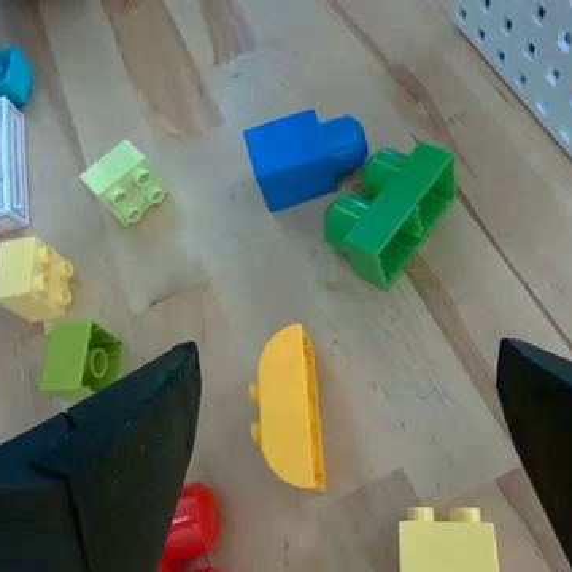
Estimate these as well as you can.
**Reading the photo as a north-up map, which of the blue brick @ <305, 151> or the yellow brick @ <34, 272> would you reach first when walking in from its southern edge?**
the yellow brick

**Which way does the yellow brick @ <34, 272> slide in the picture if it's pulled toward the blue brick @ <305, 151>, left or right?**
right

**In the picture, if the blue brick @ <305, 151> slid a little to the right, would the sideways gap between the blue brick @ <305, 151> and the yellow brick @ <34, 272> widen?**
yes

